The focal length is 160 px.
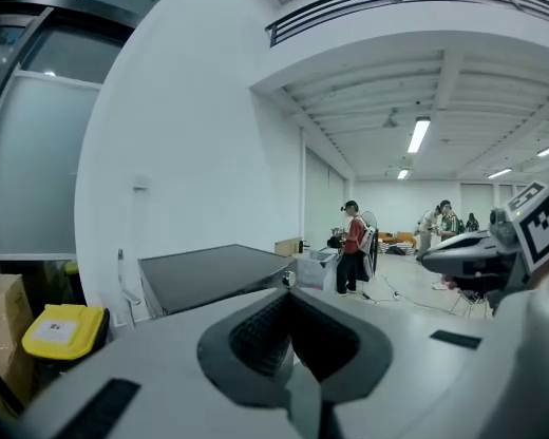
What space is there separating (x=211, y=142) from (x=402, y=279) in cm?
397.0

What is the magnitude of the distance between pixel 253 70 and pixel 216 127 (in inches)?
35.81

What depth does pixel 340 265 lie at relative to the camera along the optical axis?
93.55 inches

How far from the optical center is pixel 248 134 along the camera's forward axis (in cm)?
142.7

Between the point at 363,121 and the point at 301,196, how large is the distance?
5.512 feet

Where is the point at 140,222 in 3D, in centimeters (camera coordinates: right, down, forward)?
(-80.3, 2.8, 81.8)

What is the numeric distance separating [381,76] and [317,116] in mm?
1171

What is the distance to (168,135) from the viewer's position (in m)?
0.88

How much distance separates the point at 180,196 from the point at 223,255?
54.4cm

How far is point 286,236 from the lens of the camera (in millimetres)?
2068

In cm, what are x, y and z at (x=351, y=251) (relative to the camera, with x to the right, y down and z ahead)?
(117.5, 51.4, 230.1)

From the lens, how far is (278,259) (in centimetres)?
77.0

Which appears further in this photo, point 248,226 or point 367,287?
point 367,287

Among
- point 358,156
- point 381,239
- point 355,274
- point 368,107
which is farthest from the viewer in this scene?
point 381,239

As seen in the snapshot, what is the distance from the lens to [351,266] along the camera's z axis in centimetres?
235.7

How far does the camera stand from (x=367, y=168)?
14.443 ft

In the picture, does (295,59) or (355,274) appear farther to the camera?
(355,274)

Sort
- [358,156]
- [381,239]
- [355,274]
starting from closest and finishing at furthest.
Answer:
[355,274] < [358,156] < [381,239]

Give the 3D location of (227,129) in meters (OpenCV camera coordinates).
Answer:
(-0.417, -0.774, 1.238)

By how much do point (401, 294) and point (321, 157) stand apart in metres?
3.13

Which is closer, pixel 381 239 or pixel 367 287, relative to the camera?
pixel 367 287

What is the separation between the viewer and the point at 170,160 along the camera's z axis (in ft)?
3.03

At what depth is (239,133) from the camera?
1341 mm
